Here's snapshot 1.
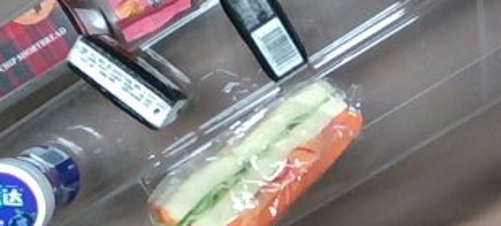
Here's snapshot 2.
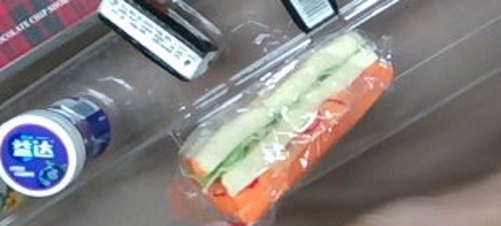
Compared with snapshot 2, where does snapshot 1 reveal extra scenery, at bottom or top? Top
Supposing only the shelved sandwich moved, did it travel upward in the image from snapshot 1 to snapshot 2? Yes
